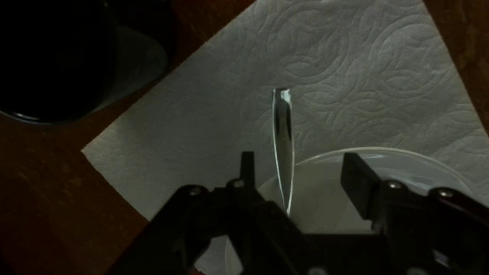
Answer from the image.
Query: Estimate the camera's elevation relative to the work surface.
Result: ~0.215 meters
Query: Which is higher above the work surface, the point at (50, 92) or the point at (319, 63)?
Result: The point at (50, 92)
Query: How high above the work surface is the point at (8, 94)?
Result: ~0.094 meters
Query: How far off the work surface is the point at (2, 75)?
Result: ~0.093 meters
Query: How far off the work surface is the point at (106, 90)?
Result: ~0.093 meters
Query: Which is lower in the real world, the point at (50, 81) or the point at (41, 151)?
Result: The point at (41, 151)
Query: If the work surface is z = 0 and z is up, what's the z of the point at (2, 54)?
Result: ~0.093 meters
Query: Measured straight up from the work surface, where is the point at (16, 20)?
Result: ~0.090 meters
